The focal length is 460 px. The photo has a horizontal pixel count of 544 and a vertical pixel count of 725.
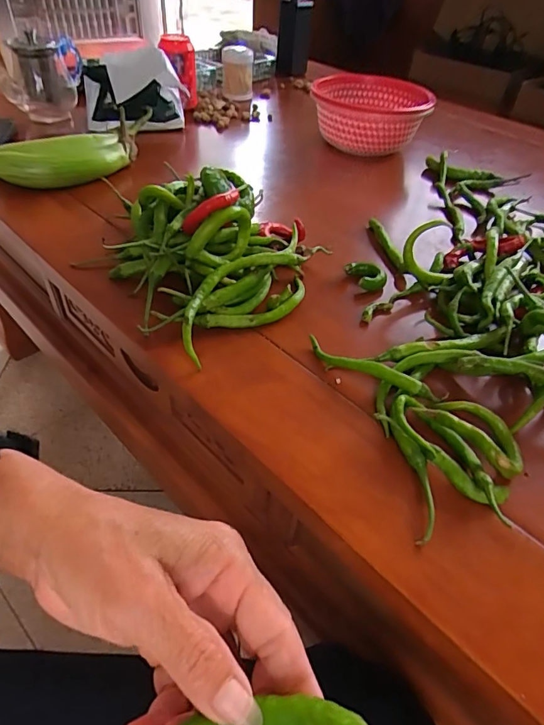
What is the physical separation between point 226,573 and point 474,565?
0.16 meters

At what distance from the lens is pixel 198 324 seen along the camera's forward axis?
1.258ft

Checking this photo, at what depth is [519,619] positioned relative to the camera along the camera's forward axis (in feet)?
0.80

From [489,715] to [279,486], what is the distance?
0.810 ft

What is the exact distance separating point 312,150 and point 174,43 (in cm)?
27.2

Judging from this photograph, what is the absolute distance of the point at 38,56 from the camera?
0.66 m

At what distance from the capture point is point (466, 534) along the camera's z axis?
276 millimetres

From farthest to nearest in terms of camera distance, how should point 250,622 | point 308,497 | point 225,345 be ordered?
point 225,345 > point 308,497 > point 250,622

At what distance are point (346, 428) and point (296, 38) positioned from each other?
104.8 centimetres

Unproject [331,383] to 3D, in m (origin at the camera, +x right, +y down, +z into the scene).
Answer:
(0.047, 0.016, 0.359)

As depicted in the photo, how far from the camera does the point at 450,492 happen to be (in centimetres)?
29.4

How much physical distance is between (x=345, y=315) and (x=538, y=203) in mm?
397

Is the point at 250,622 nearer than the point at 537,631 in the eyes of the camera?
Yes

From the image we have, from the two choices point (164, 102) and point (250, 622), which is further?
point (164, 102)

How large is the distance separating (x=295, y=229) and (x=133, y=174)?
0.28 m

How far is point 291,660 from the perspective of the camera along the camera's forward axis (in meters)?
0.18

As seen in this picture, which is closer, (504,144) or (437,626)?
(437,626)

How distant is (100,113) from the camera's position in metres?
0.70

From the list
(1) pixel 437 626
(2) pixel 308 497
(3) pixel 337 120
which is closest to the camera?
(1) pixel 437 626

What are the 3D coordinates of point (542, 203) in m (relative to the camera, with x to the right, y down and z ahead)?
(0.367, -0.216, 0.621)

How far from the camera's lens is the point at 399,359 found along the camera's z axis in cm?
36.3

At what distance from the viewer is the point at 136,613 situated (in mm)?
162

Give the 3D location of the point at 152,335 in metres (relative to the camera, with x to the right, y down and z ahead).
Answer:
(-0.098, -0.022, 0.376)
